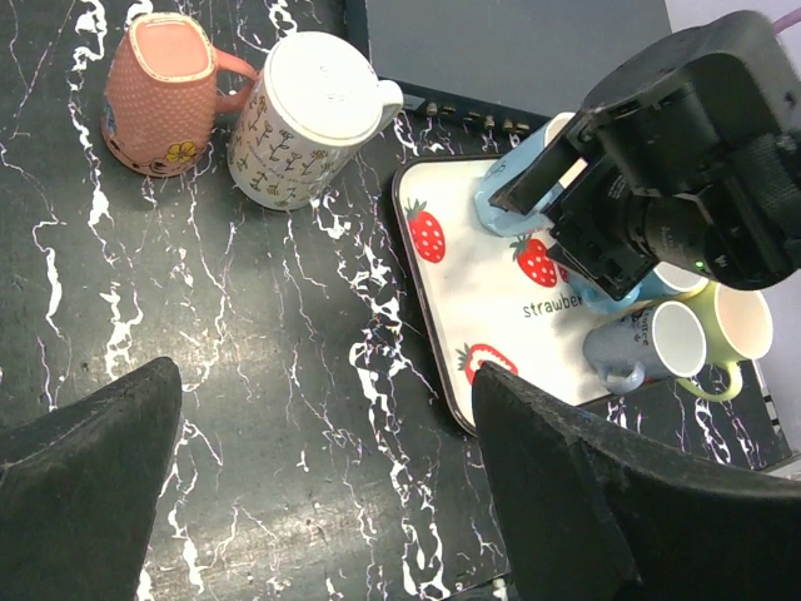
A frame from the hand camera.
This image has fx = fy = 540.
Measured from the camera's view, what's the offset of the floral mug at 164,103 from the blue mug at 650,344 in left/right, up/down and forward/back?
=> Left by 15.2 in / up by 6.4 in / back by 4.9 in
Estimate the width of the blue mug at 650,344: is it below 4 in?
=> Yes
The strawberry tray at 507,318 won't move. To reach it, does the floral mug at 164,103 go up or down in the image?
=> Down
Moving the floral mug at 164,103 toward the strawberry tray at 507,318: is that a move to the left or to the right in this view?
=> Right
Camera-relative depth: does the strawberry tray at 507,318 move closer or farther to get to the floral mug at 164,103?
=> Closer
